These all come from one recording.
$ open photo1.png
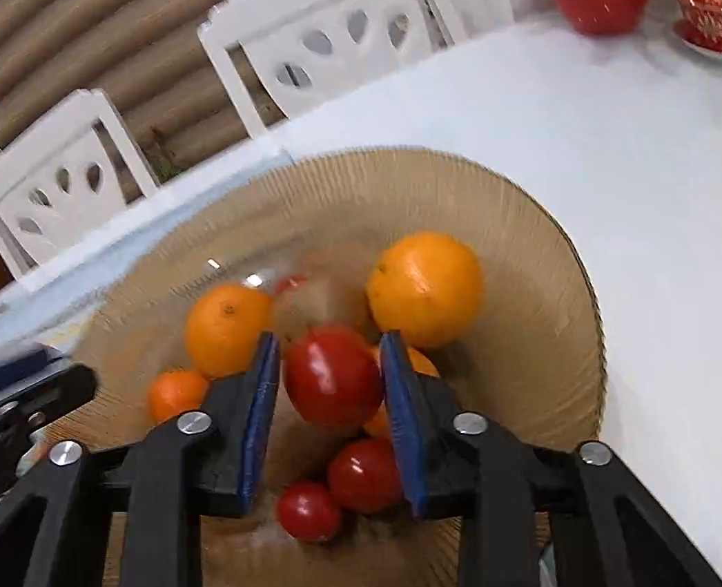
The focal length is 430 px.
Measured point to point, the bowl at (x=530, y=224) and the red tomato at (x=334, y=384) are 0.11 metres apart.
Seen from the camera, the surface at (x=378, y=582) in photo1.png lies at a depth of 0.15 metres.
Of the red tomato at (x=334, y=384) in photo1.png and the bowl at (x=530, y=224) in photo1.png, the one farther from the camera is the bowl.
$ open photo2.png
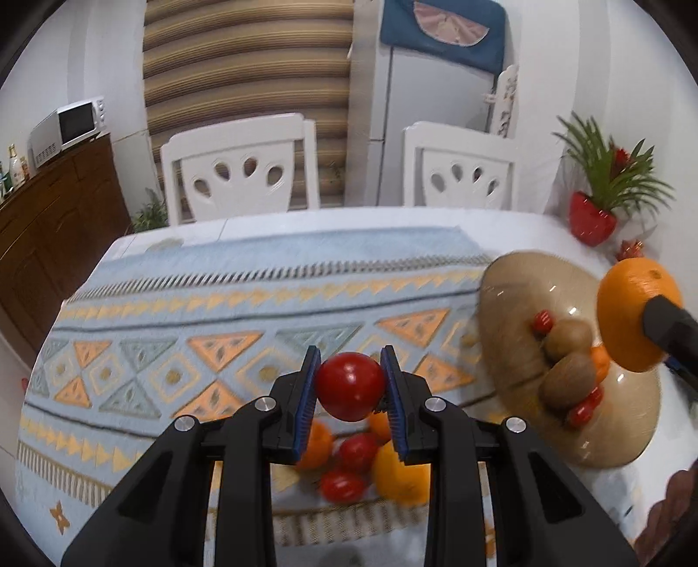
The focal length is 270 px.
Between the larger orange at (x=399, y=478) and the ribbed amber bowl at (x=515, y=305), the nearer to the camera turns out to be the larger orange.
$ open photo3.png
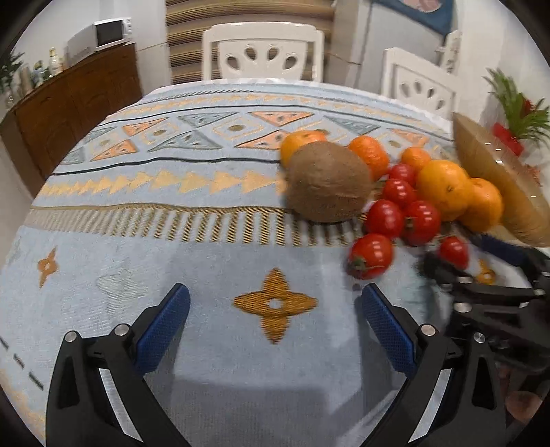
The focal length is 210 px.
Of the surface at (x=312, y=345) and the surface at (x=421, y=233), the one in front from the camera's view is the surface at (x=312, y=345).
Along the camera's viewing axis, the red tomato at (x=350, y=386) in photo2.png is 0.10 metres out.
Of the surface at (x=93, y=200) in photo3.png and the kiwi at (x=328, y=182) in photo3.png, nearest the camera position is the kiwi at (x=328, y=182) in photo3.png.
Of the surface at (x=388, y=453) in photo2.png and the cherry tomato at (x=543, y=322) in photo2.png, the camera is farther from the cherry tomato at (x=543, y=322) in photo2.png.
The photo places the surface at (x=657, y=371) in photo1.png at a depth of 0.18 metres.
